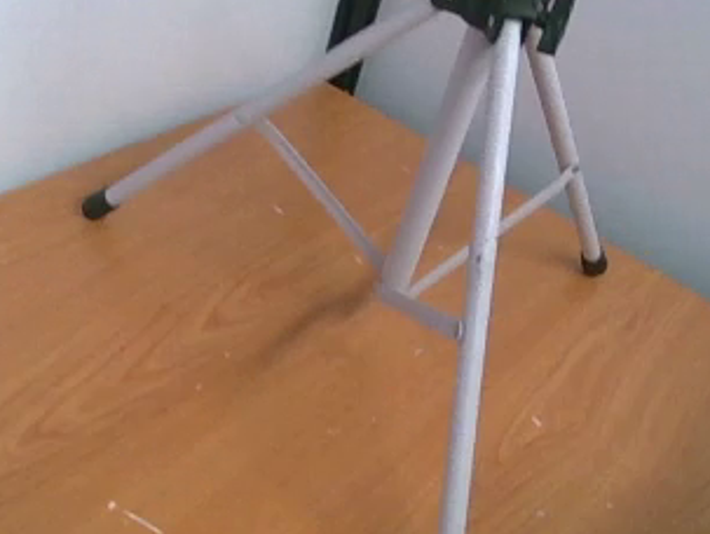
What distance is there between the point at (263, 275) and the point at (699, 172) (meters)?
0.376 m.

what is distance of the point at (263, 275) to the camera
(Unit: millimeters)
647 mm.

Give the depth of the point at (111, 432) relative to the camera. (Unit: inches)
19.8 in.

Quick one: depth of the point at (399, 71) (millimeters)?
915 mm.

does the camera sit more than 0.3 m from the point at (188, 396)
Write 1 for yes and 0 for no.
1

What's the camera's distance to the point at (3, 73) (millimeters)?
598 mm.

